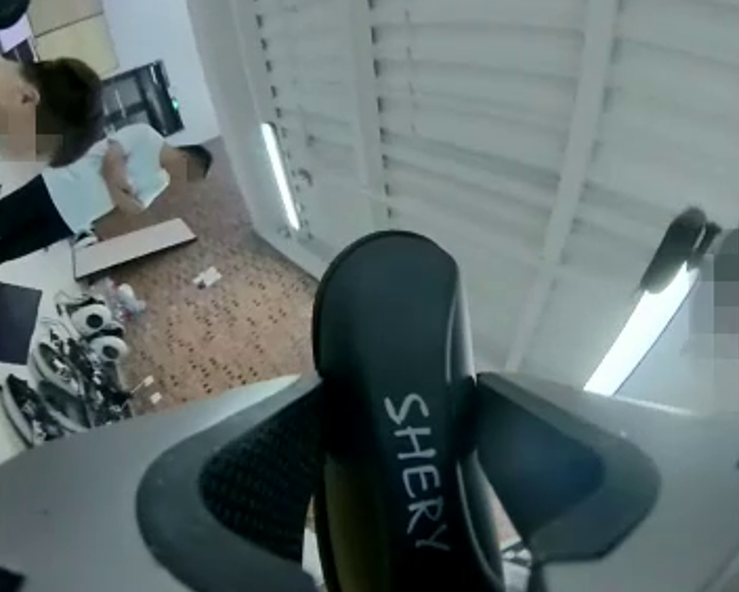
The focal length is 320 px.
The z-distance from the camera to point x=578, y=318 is 206.7 cm.
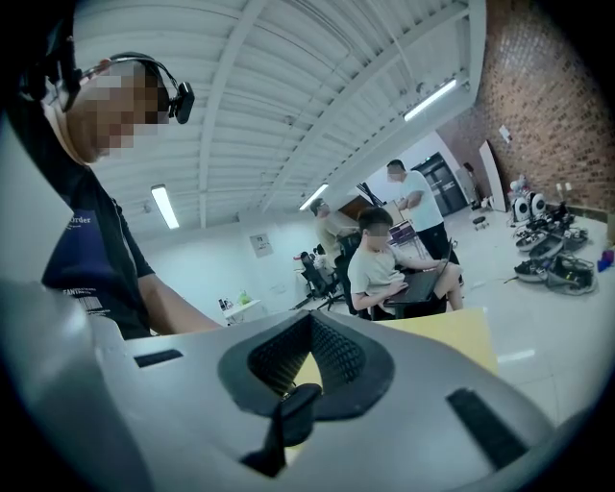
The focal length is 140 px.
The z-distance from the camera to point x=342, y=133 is 236.2 cm.
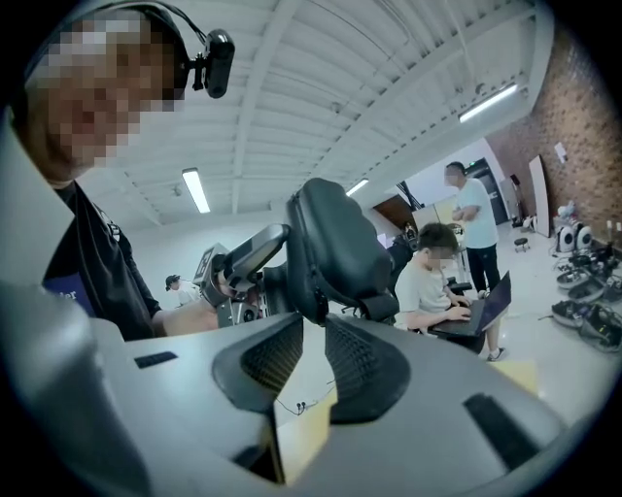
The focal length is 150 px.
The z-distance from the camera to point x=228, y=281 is 17.0 cm.
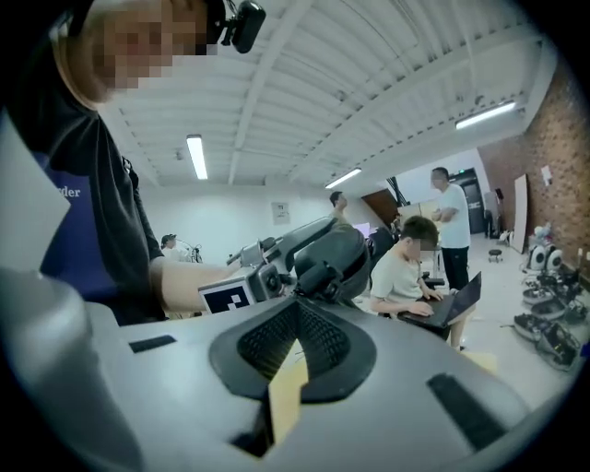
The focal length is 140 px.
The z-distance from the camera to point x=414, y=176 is 482.4 cm.
